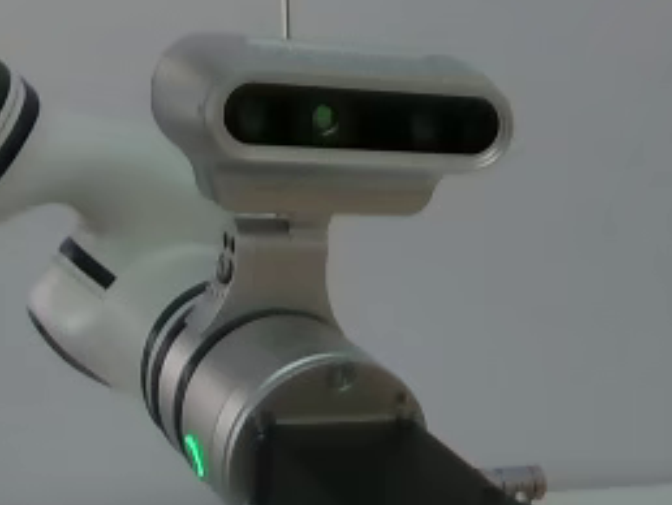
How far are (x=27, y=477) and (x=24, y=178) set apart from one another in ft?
1.486

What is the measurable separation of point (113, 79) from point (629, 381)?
336 mm

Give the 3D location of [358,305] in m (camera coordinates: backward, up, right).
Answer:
(-0.871, -0.029, 0.012)

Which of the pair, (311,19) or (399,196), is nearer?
(399,196)

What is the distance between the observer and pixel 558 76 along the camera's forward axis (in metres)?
0.868

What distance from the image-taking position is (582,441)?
903mm

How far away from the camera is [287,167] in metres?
0.340

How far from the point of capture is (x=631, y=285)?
2.931ft

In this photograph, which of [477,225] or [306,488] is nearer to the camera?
[306,488]

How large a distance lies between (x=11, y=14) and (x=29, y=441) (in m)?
0.222

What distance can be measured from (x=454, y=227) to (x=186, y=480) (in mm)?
203

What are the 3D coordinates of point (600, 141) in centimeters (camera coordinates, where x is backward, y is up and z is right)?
(-87.8, 6.2, 14.7)

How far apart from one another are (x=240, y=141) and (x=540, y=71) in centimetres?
55.6

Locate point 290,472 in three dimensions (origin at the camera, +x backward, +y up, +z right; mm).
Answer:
(-326, -46, -10)

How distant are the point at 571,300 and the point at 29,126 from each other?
1.694 ft

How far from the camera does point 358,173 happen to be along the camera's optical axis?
1.132 feet

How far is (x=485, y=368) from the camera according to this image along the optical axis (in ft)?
2.912

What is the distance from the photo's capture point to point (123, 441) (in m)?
0.851

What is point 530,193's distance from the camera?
0.876m

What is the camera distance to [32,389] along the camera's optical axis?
2.757 ft
